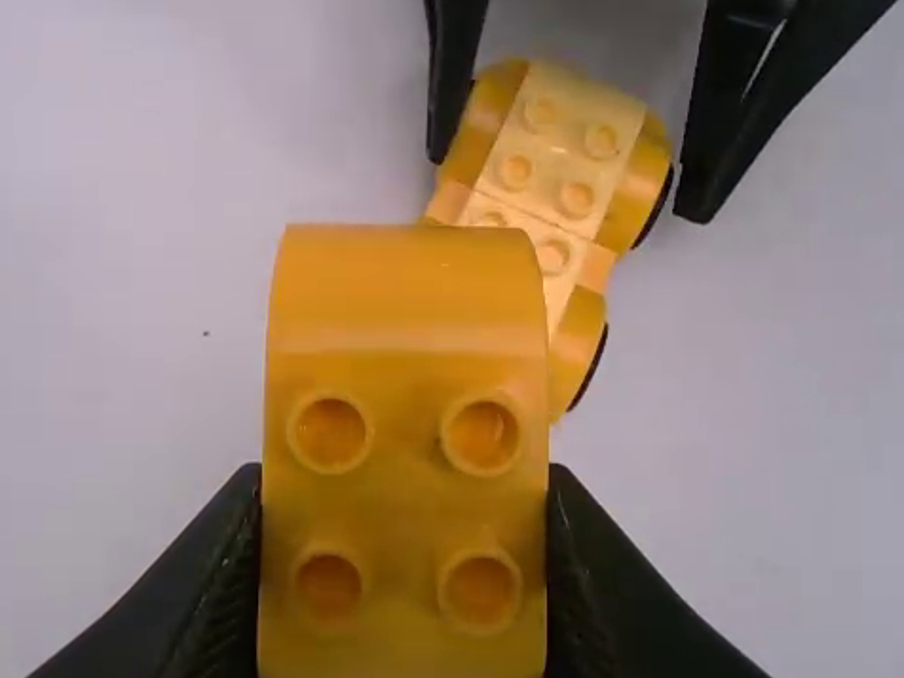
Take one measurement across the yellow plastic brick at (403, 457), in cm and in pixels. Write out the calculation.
Physical size ≈ 3.2 cm
Endpoints: (264, 455), (547, 460)
Size in the image = √((547 - 264)² + (460 - 455)²) = 283 px
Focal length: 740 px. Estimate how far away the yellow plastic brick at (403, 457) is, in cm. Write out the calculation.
Depth = focal length × physical size / size in the image = 740 × 3.2 / 283 = 8.4 cm
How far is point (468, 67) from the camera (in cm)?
17.2
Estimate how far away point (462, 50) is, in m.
0.170
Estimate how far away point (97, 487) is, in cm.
20.1
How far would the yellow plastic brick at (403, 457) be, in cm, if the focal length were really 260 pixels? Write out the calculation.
Depth = focal length × physical size / size in the image = 260 × 3.2 / 283 = 2.9 cm
